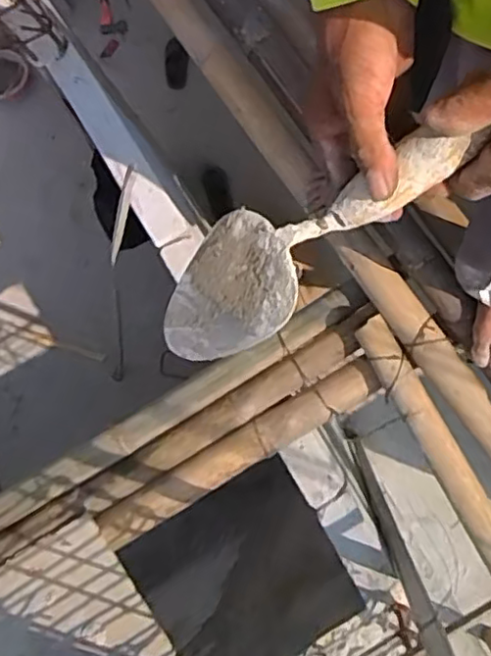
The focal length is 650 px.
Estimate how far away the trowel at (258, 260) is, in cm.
39.8
